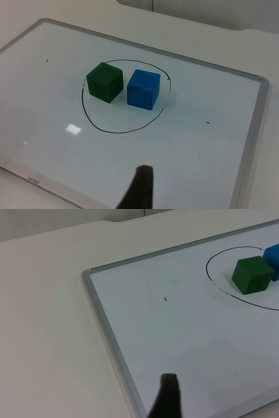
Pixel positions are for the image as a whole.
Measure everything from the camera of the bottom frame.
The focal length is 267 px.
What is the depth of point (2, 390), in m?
0.41
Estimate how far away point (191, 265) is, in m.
0.59
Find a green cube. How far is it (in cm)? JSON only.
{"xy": [253, 275], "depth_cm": 49.2}
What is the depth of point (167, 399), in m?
0.09
